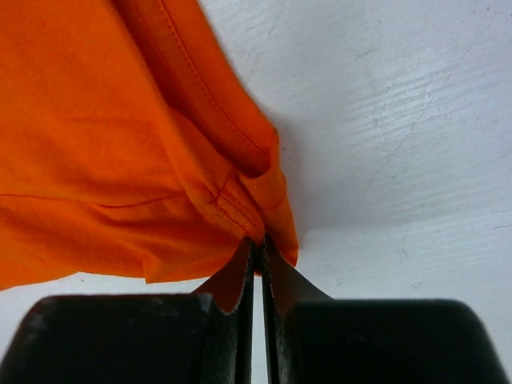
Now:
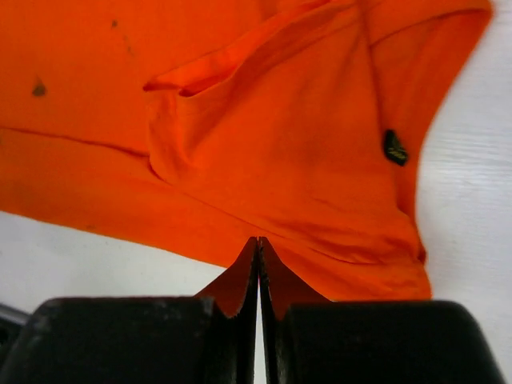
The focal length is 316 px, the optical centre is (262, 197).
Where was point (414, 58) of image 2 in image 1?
out of view
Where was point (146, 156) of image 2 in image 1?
out of view
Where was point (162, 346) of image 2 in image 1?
on the gripper
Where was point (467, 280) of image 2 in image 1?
[334, 197]
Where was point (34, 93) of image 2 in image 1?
out of view
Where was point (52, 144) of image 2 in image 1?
out of view
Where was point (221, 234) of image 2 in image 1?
[38, 273]
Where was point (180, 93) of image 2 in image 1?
out of view
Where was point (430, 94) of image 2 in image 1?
out of view
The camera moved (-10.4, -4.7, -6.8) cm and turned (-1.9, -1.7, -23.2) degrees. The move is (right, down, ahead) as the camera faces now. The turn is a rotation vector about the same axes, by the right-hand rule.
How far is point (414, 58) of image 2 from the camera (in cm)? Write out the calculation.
In image 1: out of view, so can't triangulate
Depth ≈ 16.2 cm
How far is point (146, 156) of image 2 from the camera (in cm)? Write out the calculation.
In image 1: out of view, so can't triangulate
Depth ≈ 26.2 cm
